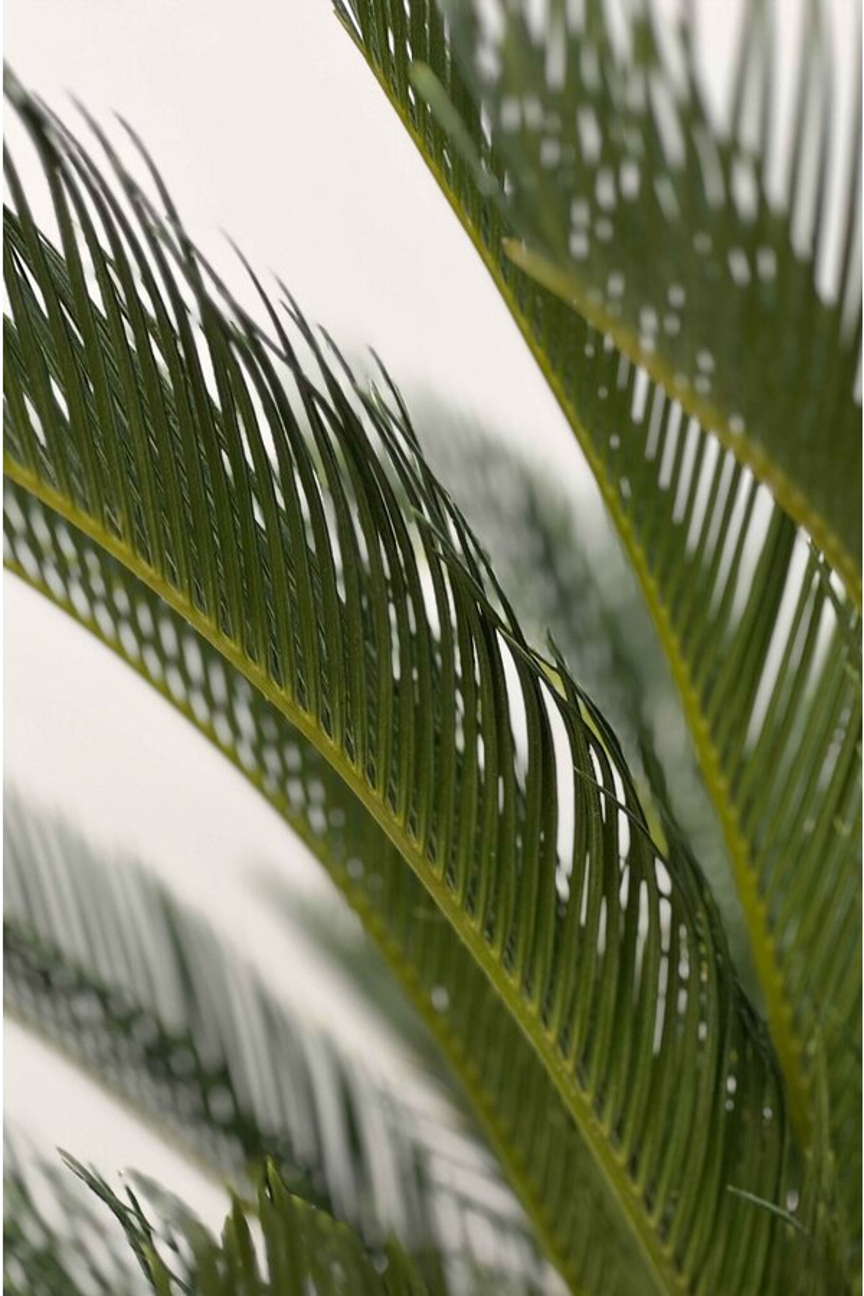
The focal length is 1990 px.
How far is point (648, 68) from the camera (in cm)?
40.4
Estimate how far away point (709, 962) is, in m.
0.555
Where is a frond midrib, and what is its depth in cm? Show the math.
Location: (671, 653)
Edges: (343, 22), (801, 1136)
Size in pixels = sqrt((801 - 343)**2 + (1136 - 22)**2) = 1204 px
True size ~ 36.0 cm
Depth = focal length * true size / size in pixels = 1990 * 36.0 / 1204 = 59.5 cm
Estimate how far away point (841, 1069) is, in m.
0.578
